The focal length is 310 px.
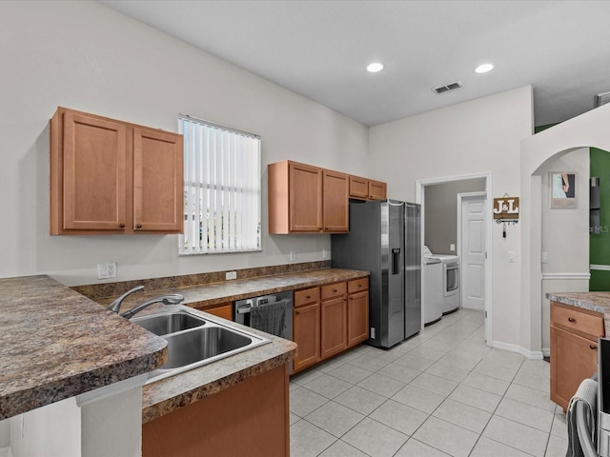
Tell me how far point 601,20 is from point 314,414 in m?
4.08

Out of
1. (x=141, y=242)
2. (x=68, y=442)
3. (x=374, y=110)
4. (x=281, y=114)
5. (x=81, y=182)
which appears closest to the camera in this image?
(x=68, y=442)

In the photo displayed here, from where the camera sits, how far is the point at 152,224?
95.1 inches

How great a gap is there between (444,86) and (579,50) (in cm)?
125

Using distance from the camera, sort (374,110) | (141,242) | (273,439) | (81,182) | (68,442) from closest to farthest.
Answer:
(68,442), (273,439), (81,182), (141,242), (374,110)

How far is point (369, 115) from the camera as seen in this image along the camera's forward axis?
16.0 ft

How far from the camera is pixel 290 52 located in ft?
10.4

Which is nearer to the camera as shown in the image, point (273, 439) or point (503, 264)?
point (273, 439)

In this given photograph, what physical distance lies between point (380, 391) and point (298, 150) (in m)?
2.91

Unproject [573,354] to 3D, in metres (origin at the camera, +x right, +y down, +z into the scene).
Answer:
(2.06, 0.97, 2.41)

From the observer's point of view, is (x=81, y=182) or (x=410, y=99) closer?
(x=81, y=182)

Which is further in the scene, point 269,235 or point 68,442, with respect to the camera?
point 269,235

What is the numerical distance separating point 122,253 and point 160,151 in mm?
886

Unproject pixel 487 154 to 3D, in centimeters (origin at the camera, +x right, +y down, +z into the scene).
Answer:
(240, -97, 413)

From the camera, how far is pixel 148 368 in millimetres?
703

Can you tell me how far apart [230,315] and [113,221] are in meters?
1.11

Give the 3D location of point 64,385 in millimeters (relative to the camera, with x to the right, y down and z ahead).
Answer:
(-442, 288, 578)

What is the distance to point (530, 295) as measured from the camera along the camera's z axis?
375cm

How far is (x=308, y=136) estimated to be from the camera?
4.27 meters

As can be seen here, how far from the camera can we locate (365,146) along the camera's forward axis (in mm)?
5320

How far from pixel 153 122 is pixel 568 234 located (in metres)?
4.68

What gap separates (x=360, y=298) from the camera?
12.9 feet

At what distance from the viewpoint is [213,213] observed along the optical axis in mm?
3178
